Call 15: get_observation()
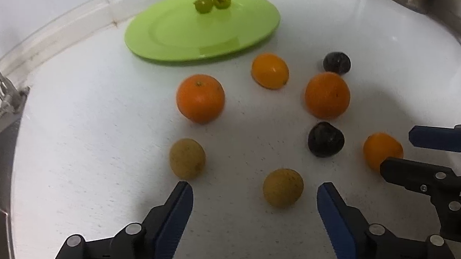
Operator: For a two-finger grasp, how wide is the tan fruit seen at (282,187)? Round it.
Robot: 3cm.
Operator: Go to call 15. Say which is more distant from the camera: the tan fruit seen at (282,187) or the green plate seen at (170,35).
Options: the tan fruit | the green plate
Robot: the green plate
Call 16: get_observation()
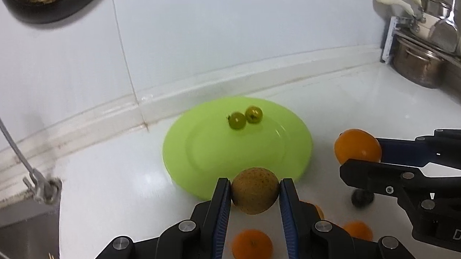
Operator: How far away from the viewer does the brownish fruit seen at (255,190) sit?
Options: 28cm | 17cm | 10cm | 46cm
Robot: 10cm
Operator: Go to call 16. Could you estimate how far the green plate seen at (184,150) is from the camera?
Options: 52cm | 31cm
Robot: 31cm
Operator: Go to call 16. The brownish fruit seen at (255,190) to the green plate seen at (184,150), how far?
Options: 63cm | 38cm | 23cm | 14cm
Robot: 23cm
